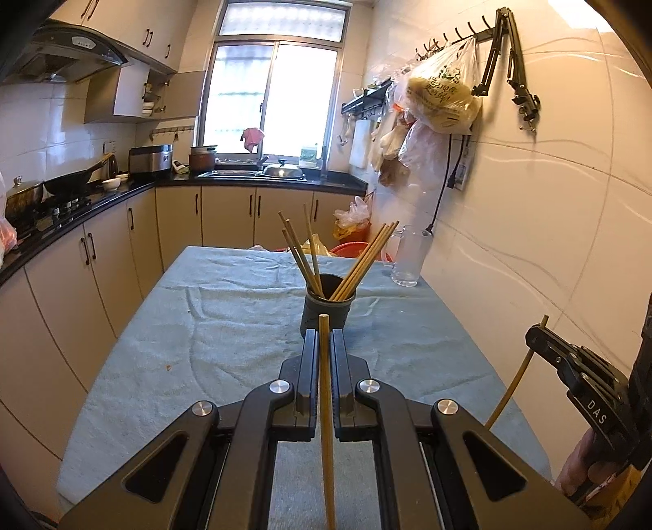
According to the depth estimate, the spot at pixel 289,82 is 1.7 m from the camera.
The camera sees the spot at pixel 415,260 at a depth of 0.6 m.
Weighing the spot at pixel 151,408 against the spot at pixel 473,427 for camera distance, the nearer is the spot at pixel 473,427.
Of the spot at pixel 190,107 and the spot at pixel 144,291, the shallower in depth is the spot at pixel 144,291.
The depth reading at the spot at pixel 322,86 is 1.7 m.
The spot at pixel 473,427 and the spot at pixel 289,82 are 2.3 m apart.
